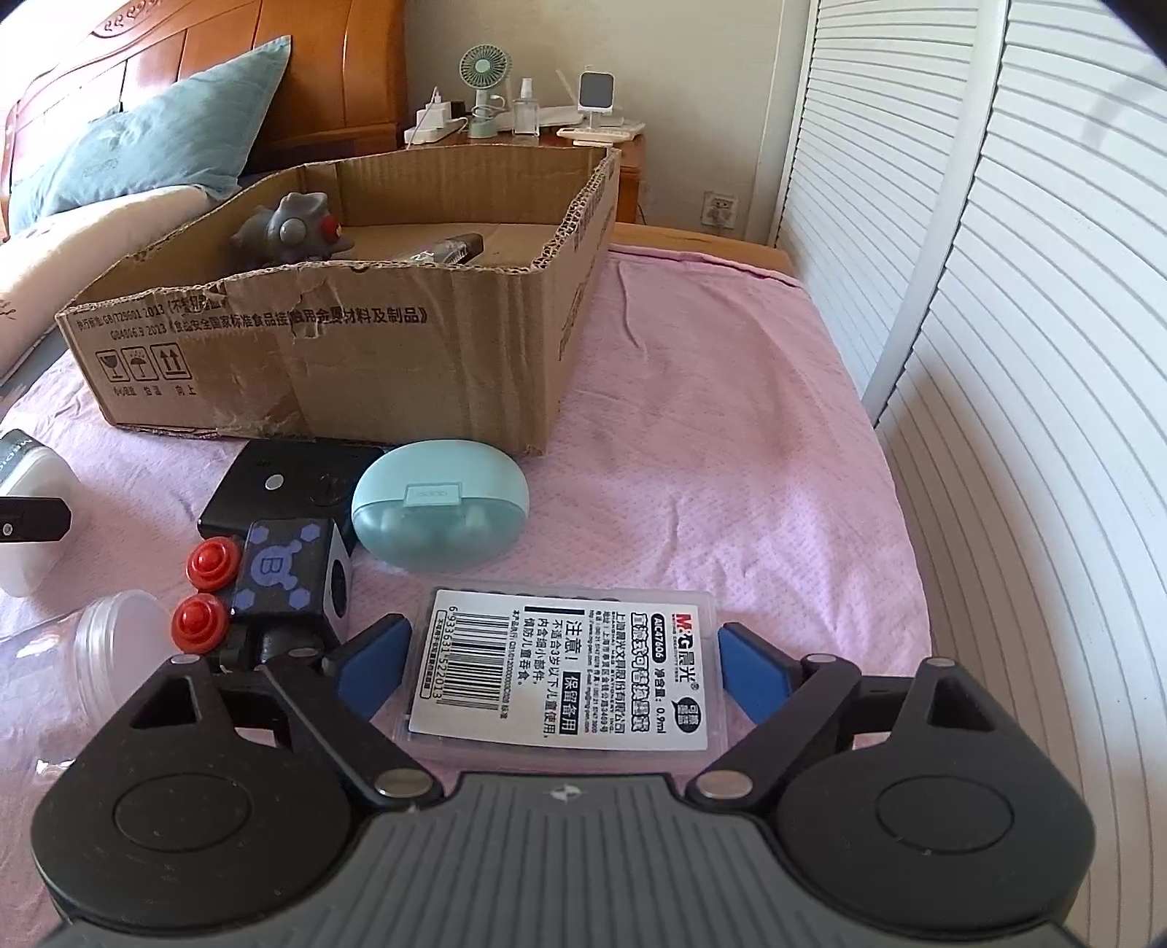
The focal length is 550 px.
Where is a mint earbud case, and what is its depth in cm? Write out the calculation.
Location: (442, 504)
Edge pixels: (352, 505), (529, 505)
Size in pixels = 529 − 352 = 177 px
Actual size ≈ 5.8 cm
Depth = focal length × actual size ÷ size in pixels = 550 × 5.8 ÷ 177 = 18.0 cm
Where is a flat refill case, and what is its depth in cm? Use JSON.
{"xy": [562, 671], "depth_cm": 14.1}
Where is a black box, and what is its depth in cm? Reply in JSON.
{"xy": [287, 489], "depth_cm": 18.3}
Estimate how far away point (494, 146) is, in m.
0.317
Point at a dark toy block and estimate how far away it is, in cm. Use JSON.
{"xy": [287, 575], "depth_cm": 13.7}
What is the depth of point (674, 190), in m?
1.118
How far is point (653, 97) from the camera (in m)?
0.950
